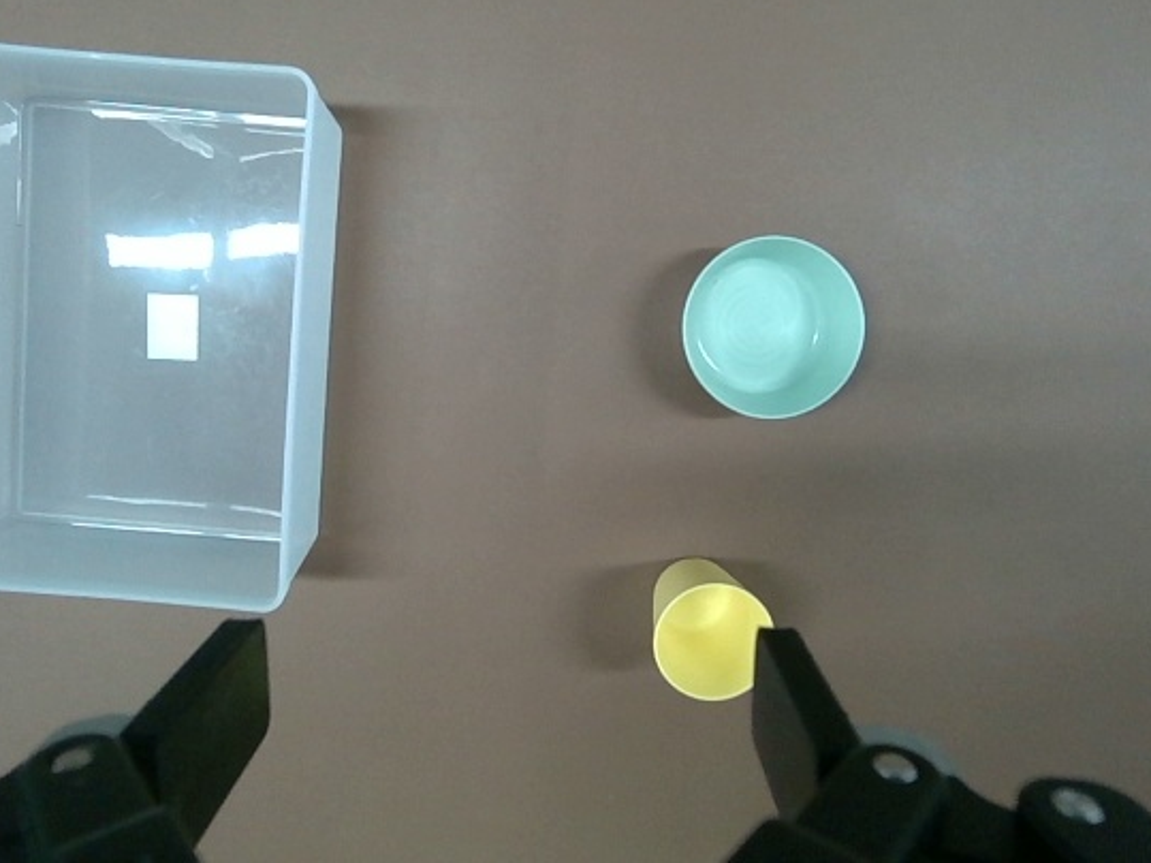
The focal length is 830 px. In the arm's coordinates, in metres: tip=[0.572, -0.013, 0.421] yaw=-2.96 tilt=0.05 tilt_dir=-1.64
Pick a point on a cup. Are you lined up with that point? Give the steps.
Cup: pixel (712, 626)
Going straight down, the gripper lands at: (543, 424)
Error right in the picture ≈ 0.112 m
Error up in the picture ≈ -0.138 m
Picture right, in the arm's axes = (cos(yaw), sin(yaw)) = (cos(-2.96), sin(-2.96)) = (-0.984, -0.181)
Picture up, in the arm's axes = (-sin(yaw), cos(yaw)) = (0.181, -0.984)
Move = error right × picture right + error up × picture up = 0.112 × (-0.984, -0.181) + (-0.138) × (0.181, -0.984) = (-0.135, 0.116) m
Goal = tip + move = (0.572, -0.013) + (-0.135, 0.116) = (0.437, 0.103) m
Length of the move = √((-0.135)² + 0.116²) = 0.178 m
Lined up (within 0.02 m)? 0.178 ≥ 0.02, so no
